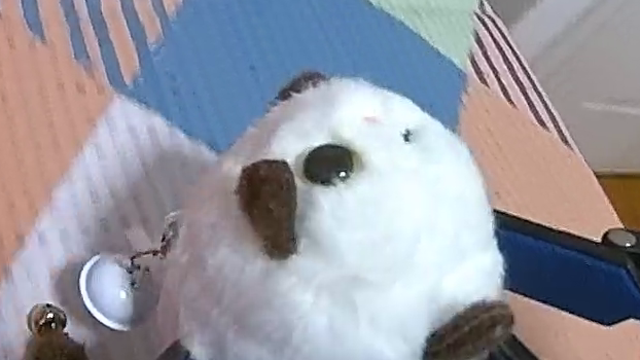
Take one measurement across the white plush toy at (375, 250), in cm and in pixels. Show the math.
Real size ≈ 6.1 cm
Opposite edges: (175, 242), (500, 256)
Apparent size = √((500 - 175)² + (256 - 242)²) = 325 px
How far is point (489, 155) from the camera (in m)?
0.321
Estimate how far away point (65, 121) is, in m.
0.227
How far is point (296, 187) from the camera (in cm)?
13.2
